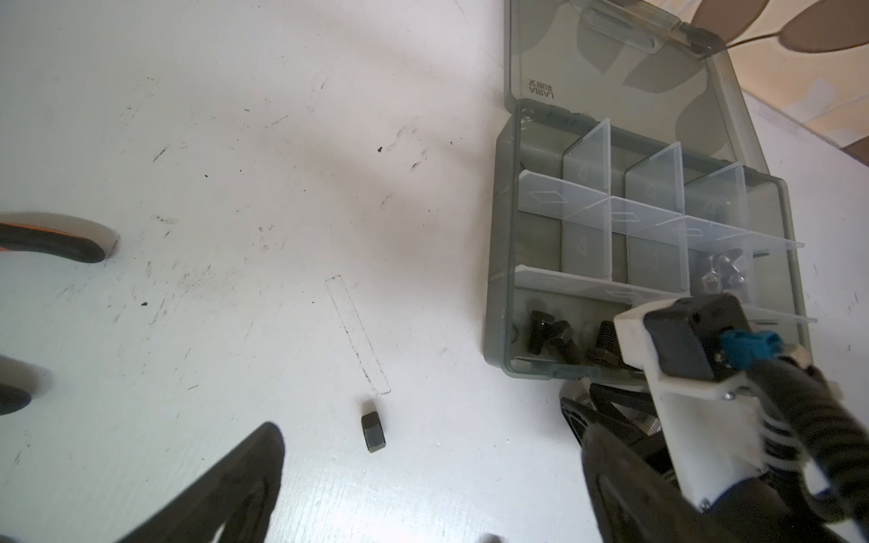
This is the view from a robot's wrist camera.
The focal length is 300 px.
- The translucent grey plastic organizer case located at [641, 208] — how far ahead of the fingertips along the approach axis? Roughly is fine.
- About 17 centimeters, forward only.
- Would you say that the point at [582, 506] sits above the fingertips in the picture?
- No.
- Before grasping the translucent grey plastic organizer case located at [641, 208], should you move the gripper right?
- Yes
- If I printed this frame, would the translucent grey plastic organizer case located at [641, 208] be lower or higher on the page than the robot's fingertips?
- In the frame, the translucent grey plastic organizer case located at [641, 208] appears higher than the robot's fingertips.
